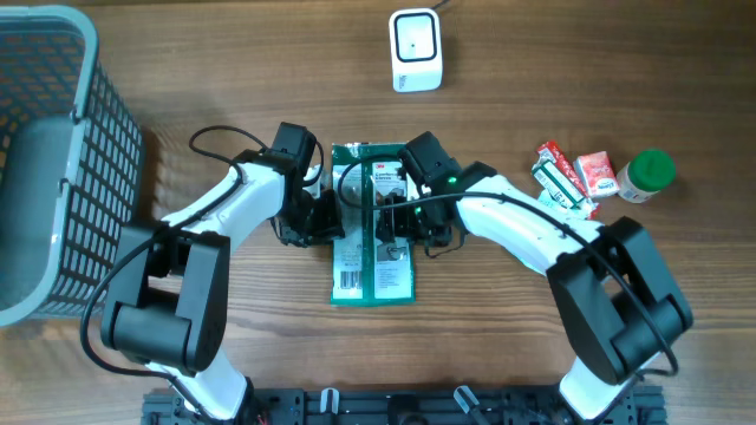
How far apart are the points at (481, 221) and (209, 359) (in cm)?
32.0
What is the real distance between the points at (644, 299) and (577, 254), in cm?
7.2
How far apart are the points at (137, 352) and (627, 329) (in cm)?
43.1
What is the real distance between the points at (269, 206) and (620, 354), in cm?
39.7
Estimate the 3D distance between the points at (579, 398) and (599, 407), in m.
0.03
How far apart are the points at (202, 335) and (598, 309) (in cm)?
33.9
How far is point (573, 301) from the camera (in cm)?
45.7
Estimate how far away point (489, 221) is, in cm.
59.3
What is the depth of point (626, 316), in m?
0.47
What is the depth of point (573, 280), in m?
0.46
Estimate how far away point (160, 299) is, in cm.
48.2
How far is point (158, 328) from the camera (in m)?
0.47
